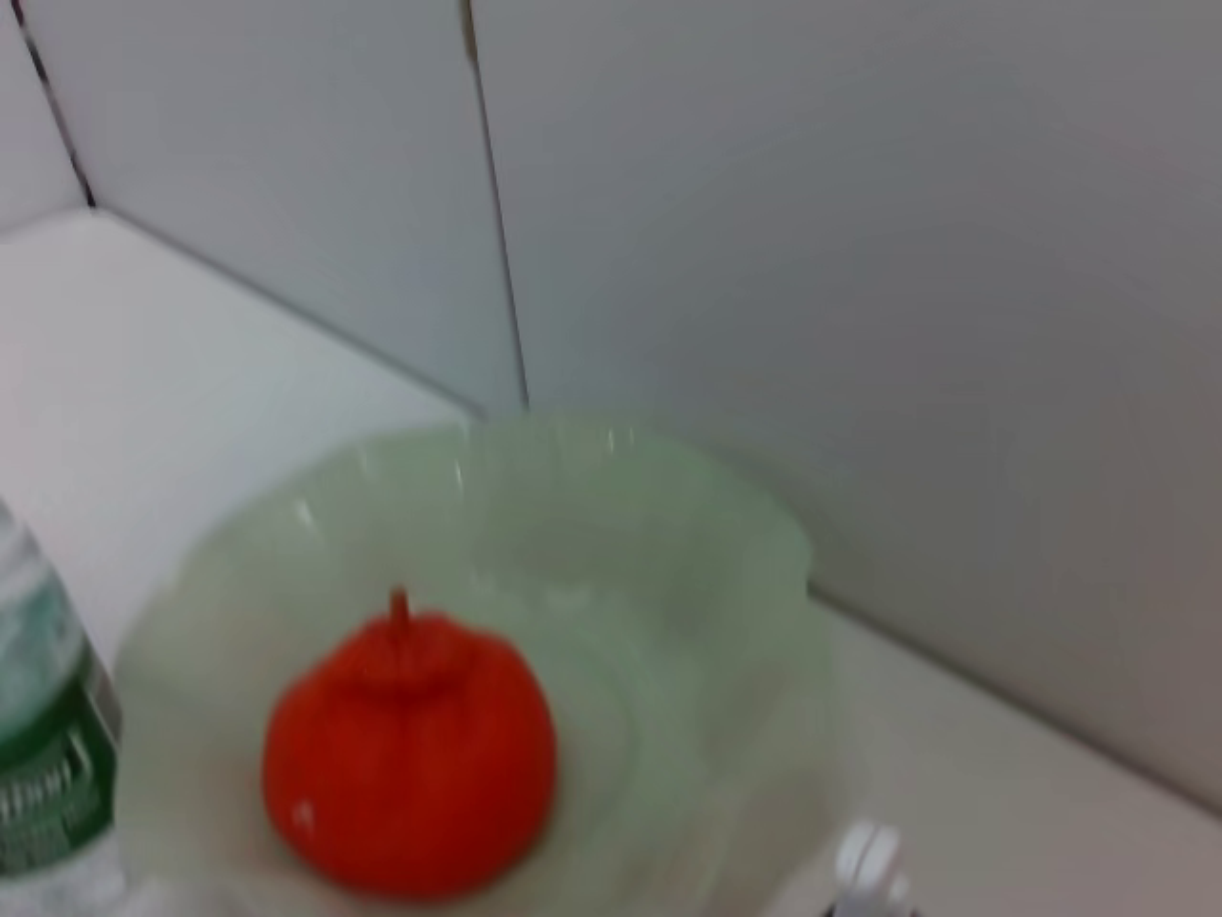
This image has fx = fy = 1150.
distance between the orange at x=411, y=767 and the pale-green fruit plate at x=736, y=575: 12.9 cm
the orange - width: 8.2 cm
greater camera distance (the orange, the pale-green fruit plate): the pale-green fruit plate
